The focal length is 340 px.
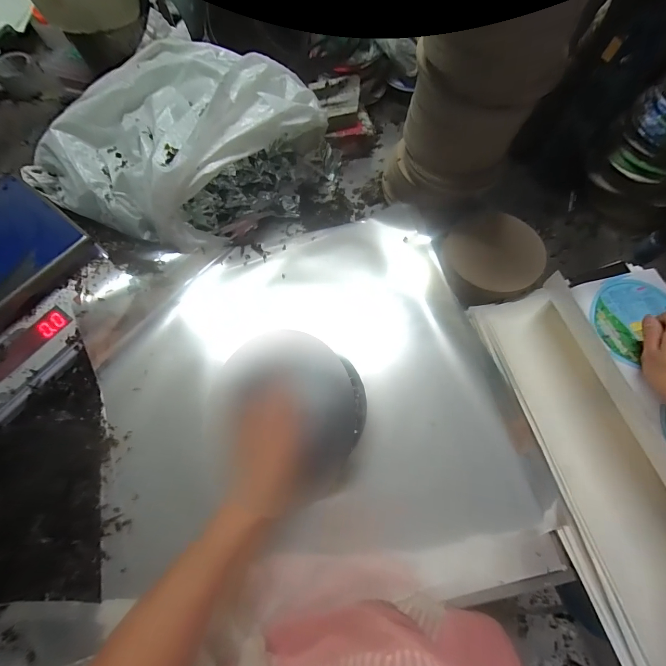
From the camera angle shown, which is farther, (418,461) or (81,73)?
(81,73)

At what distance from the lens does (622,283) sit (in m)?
0.537

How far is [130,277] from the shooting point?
521 mm

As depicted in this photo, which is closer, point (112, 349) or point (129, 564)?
point (129, 564)

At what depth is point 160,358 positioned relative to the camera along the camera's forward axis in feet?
1.740

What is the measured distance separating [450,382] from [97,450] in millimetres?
511

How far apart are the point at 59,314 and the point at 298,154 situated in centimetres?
48.1

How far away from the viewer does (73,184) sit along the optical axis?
1.867 ft

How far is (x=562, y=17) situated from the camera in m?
0.354

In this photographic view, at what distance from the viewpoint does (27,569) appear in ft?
1.423

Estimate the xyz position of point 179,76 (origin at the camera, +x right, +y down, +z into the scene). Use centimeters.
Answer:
(-23.6, -39.4, 51.8)

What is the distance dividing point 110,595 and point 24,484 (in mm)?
186

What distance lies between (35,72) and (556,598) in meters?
1.558

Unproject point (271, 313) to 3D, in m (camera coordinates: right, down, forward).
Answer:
(-0.105, -0.033, 0.573)

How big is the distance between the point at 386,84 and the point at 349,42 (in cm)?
15.0

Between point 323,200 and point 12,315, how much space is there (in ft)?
1.728

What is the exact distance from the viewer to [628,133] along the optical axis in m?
0.537

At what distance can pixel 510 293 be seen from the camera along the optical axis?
1.724 ft

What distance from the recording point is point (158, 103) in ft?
1.699

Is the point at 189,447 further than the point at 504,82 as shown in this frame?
Yes

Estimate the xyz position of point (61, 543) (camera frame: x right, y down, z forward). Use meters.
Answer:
(-0.355, 0.276, 0.441)
